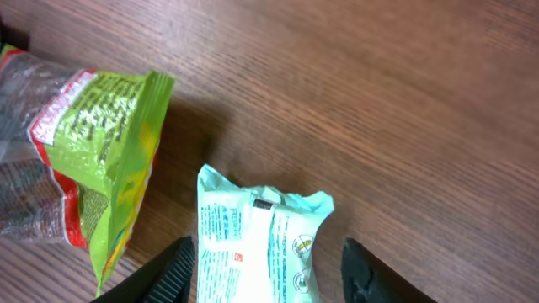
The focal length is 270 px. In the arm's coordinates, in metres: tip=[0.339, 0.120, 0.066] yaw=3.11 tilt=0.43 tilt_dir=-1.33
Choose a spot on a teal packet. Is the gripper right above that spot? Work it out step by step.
Teal packet: pixel (258, 222)
Going straight down, the gripper lands at: (277, 219)
Gap right in the image ≈ -0.009 m
Gap up in the image ≈ -0.001 m
Image right, in the arm's axes = (cos(yaw), sin(yaw)) = (cos(3.11), sin(3.11)) = (-1.000, 0.032)
Image up, in the arm's axes = (-sin(yaw), cos(yaw)) = (-0.032, -1.000)
Move = gap right × image right + gap up × image up = -0.009 × (-1.000, 0.032) + (-0.001) × (-0.032, -1.000) = (0.009, 0.001) m
New position = tip + move = (0.339, 0.120) + (0.009, 0.001) = (0.348, 0.121) m
Length of the move = √(0.009² + 0.001²) = 0.009 m
Lined up (within 0.02 m)? 0.009 < 0.02, so yes
